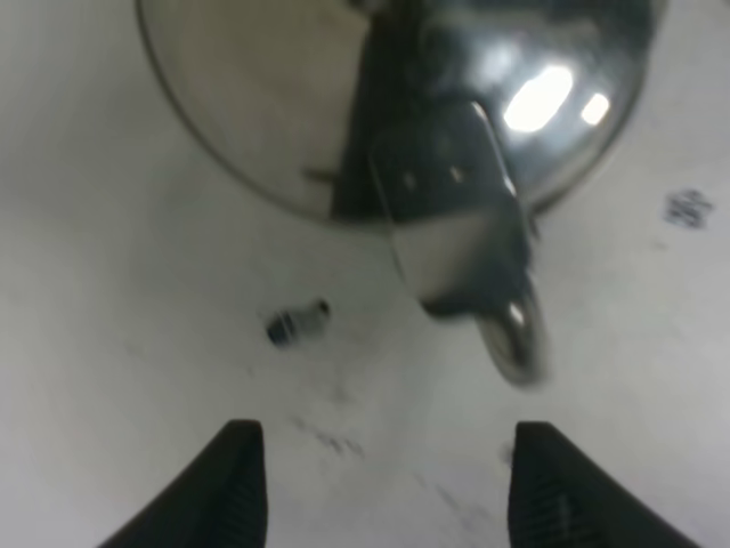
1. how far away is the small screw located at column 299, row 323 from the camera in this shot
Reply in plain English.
I'd say 19.9 cm.
